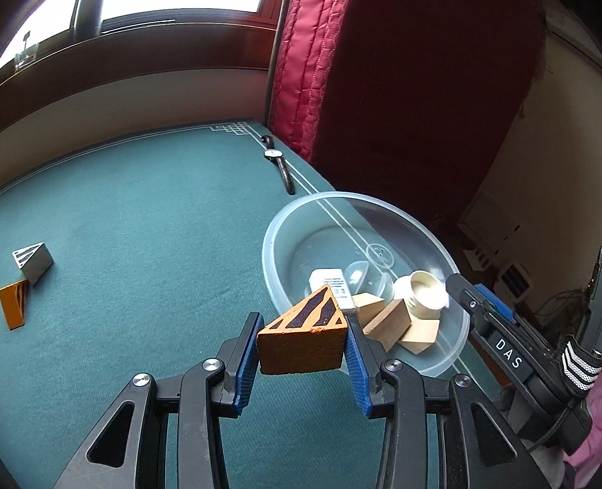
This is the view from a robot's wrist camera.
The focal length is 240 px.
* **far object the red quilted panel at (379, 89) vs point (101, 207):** The red quilted panel at (379, 89)
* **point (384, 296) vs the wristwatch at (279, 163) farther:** The wristwatch at (279, 163)
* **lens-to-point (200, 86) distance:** 0.406 m
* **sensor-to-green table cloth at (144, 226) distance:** 0.226 m
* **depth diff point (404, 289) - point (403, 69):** -0.099 m
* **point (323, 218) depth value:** 0.301 m
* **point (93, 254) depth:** 0.182 m
